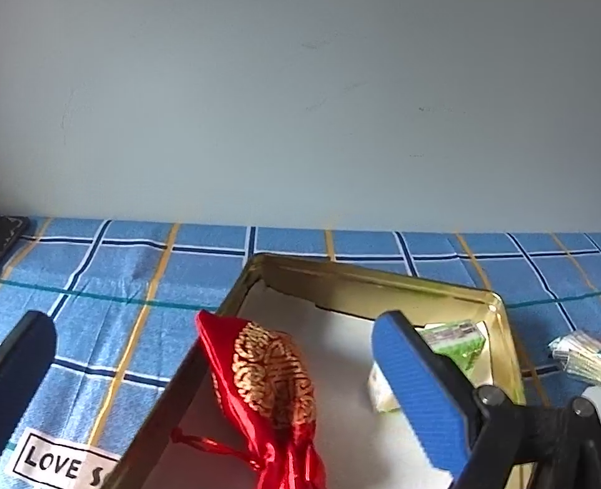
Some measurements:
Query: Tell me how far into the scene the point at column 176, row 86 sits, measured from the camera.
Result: 12.4in
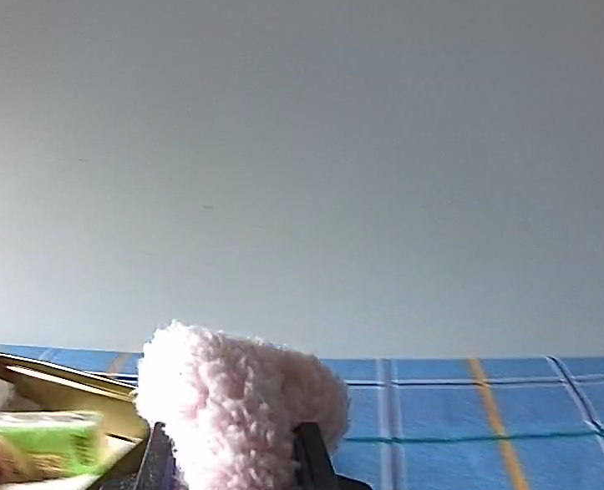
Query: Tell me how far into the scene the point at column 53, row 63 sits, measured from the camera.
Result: 15.9in
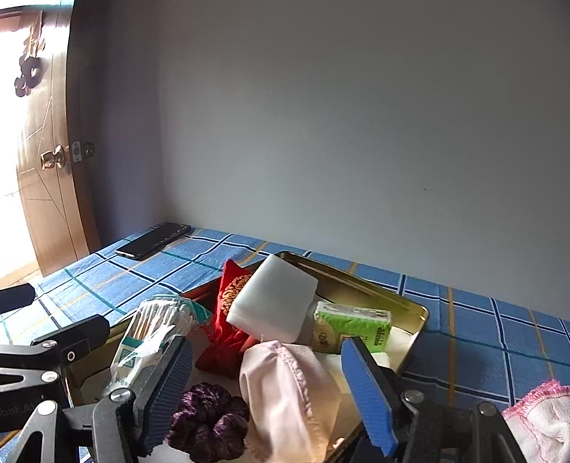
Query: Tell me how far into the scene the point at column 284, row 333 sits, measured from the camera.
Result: 7.9in
